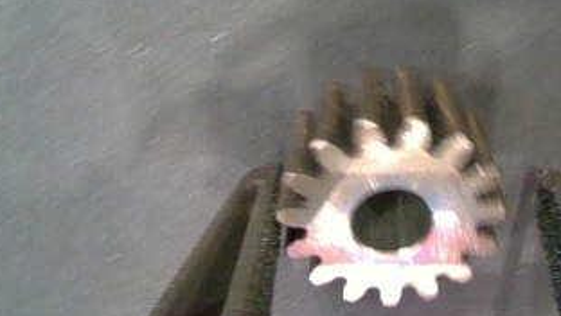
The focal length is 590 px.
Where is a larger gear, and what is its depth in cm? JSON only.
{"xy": [403, 207], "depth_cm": 11.2}
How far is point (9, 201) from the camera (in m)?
0.132
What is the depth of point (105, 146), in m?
0.124
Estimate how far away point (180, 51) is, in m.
0.113
